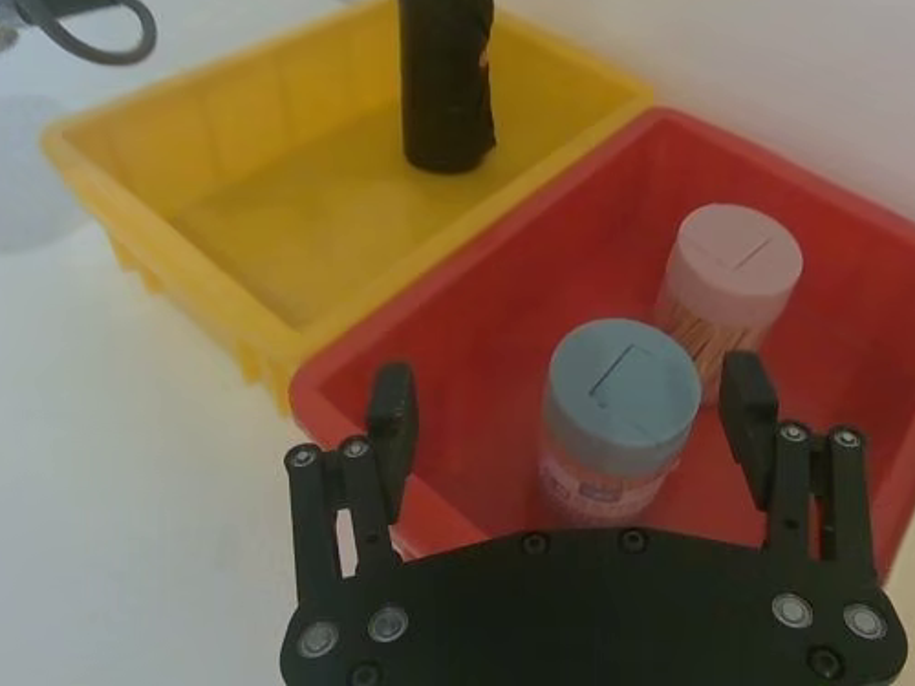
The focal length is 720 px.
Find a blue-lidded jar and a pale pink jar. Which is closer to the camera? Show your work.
Blue-lidded jar: pixel (623, 394), depth ≈ 22.6 cm
Pale pink jar: pixel (732, 267), depth ≈ 27.1 cm
Comparison: 22.6 < 27.1
Answer: blue-lidded jar
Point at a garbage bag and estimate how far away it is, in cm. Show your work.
Position in the image: (447, 11)
Edge pixels: (399, 12), (493, 12)
Apparent size = 493 - 399 = 94 px
Real size ≈ 4.5 cm
Distance from the camera = focal length · real size / apparent size = 720 · 4.5 / 94 = 34.5 cm
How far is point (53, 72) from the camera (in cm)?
44.8
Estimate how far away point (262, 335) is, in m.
0.248
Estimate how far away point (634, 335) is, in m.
0.241
